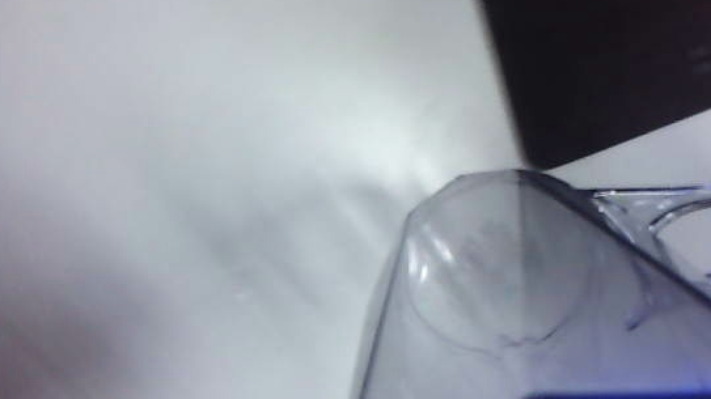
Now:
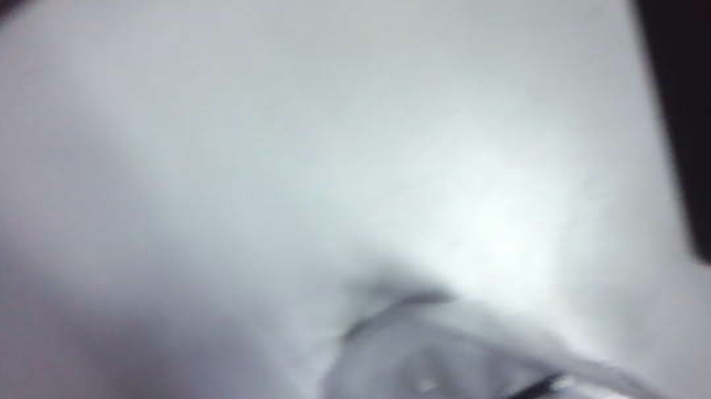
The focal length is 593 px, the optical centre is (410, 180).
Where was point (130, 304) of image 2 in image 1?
[15, 227]
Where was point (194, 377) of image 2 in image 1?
[83, 291]
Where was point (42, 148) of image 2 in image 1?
out of view
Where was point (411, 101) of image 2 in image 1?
[270, 35]
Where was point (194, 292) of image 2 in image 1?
[77, 213]
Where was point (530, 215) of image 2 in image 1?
[385, 132]
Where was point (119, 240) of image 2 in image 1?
[0, 168]
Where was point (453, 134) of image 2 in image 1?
[310, 63]
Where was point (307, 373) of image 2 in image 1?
[191, 281]
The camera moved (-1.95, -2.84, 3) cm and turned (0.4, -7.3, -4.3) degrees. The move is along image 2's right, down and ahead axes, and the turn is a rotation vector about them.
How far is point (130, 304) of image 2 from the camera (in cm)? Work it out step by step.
In image 1: (15, 227)
Lens distortion: small
With the camera's turn undone = (15, 227) rotated by (-0.4, 7.3, 4.3) degrees = (114, 203)
Parallax in y = 203 - 304 = -101 px
Pixels from centre = 203 - 180 = 23 px
Depth = (focal length * move down - pixels from centre * move ahead) / parallax = (593 * (-2.84) - 23 * 3) / (-101) = (-1684.12 - 69) / (-101) = -1753.12 / (-101) = 17.4 cm
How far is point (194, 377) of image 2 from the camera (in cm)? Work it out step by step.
In image 1: (83, 291)
Lens distortion: small
With the camera's turn undone = (83, 291) rotated by (-0.4, 7.3, 4.3) degrees = (168, 268)
Parallax in y = 268 - 377 = -109 px
Pixels from centre = 268 - 180 = 88 px
Depth = (focal length * move down - pixels from centre * move ahead) / parallax = (593 * (-2.84) - 88 * 3) / (-109) = (-1684.12 - 264) / (-109) = -1948.12 / (-109) = 17.9 cm
